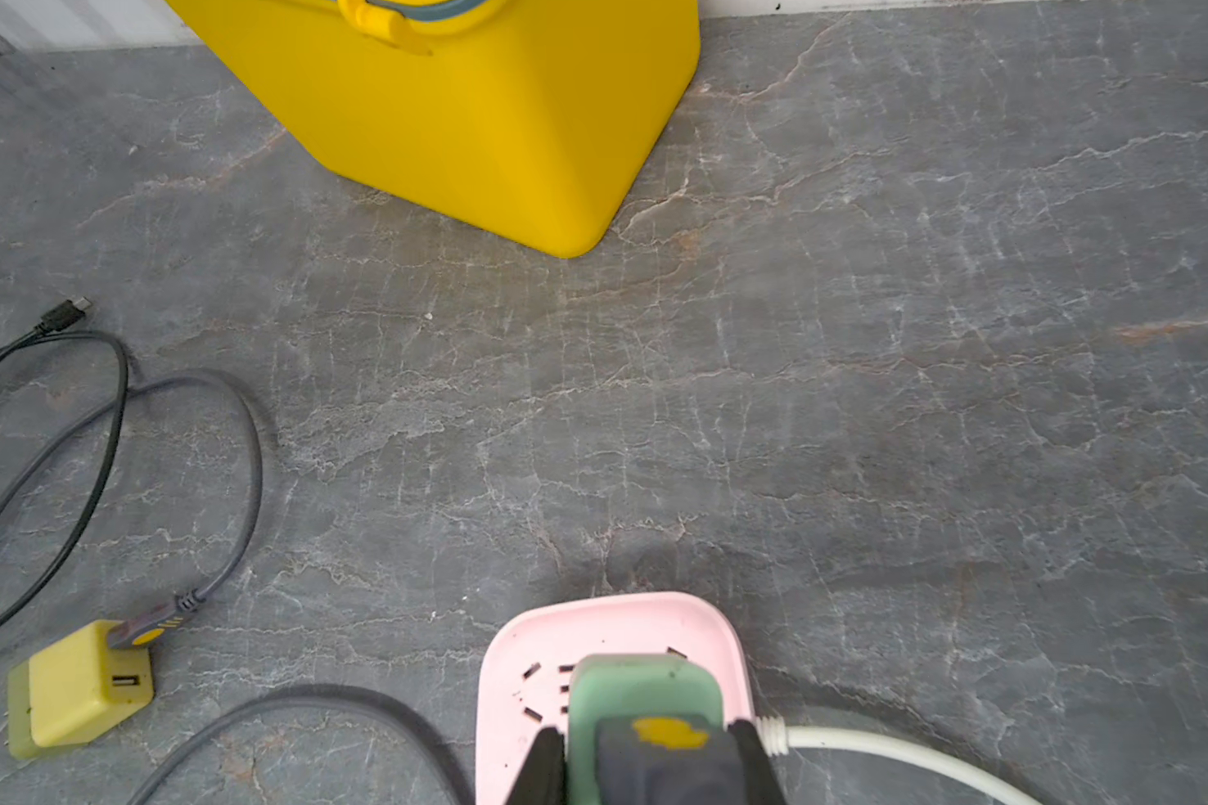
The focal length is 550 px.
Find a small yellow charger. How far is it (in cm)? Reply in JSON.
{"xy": [82, 685], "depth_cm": 24.0}
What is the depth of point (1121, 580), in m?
0.194
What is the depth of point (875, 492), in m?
0.220
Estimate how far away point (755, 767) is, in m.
0.070
